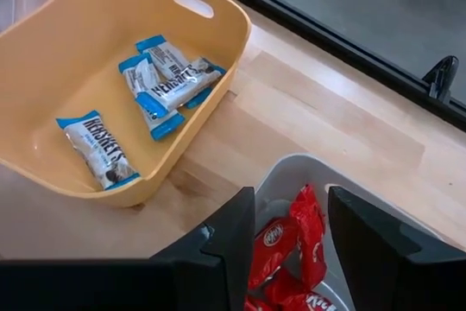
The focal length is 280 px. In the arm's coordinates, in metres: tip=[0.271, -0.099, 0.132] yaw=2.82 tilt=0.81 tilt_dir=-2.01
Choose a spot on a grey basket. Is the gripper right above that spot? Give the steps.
Grey basket: at (299, 169)
Going straight down, the gripper lands at: (266, 244)
Gap right in the image: about 0.020 m
Gap up in the image: about 0.048 m
Image right, in the arm's axes = (cos(yaw), sin(yaw)) = (cos(2.82), sin(2.82)) = (-0.949, 0.316)
Image up, in the arm's axes = (-sin(yaw), cos(yaw)) = (-0.316, -0.949)
Move = gap right * image right + gap up * image up = 0.020 * (-0.949, 0.316) + 0.048 * (-0.316, -0.949) = (-0.034, -0.039) m
Goal = tip + move = (0.271, -0.099) + (-0.034, -0.039) = (0.237, -0.138) m
Length of the move = sqrt((-0.034)^2 + (-0.039)^2) = 0.052 m
Lined up (within 0.02 m)? 0.052 >= 0.02, so no
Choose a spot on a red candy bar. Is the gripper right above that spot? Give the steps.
Red candy bar: at (305, 212)
Going straight down, the gripper lands at: (266, 244)
Gap right in the image: about 0.024 m
Gap up in the image: about 0.017 m
Image right, in the arm's axes = (cos(yaw), sin(yaw)) = (cos(2.82), sin(2.82)) = (-0.949, 0.316)
Image up, in the arm's axes = (-sin(yaw), cos(yaw)) = (-0.316, -0.949)
Move = gap right * image right + gap up * image up = 0.024 * (-0.949, 0.316) + 0.017 * (-0.316, -0.949) = (-0.028, -0.009) m
Goal = tip + move = (0.271, -0.099) + (-0.028, -0.009) = (0.243, -0.108) m
Length of the move = sqrt((-0.028)^2 + (-0.009)^2) = 0.029 m
Lined up (within 0.02 m)? 0.029 >= 0.02, so no
